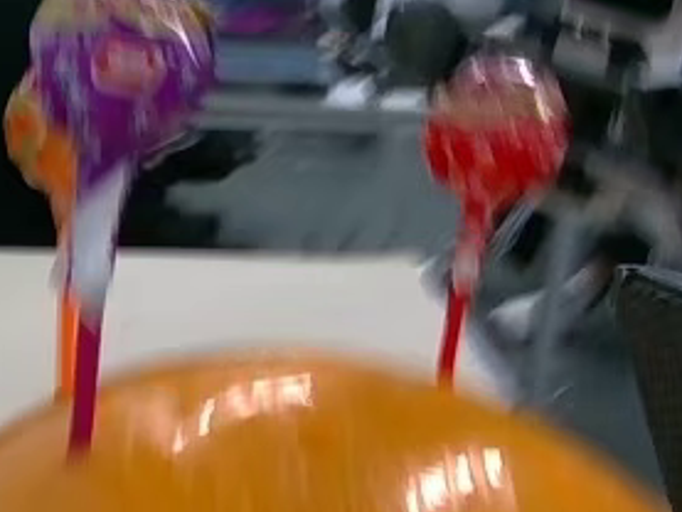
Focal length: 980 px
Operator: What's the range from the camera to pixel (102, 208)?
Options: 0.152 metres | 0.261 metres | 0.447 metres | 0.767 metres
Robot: 0.152 metres
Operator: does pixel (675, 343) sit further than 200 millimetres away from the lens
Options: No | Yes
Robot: No
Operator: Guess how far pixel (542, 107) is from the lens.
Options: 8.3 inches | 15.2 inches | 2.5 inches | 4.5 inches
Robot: 8.3 inches
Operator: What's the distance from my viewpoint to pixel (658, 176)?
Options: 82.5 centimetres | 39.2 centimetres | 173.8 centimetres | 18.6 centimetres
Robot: 39.2 centimetres
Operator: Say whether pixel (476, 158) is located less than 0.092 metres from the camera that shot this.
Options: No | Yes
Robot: No
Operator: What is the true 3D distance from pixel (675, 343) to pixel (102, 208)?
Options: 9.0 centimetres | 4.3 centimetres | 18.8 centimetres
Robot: 9.0 centimetres
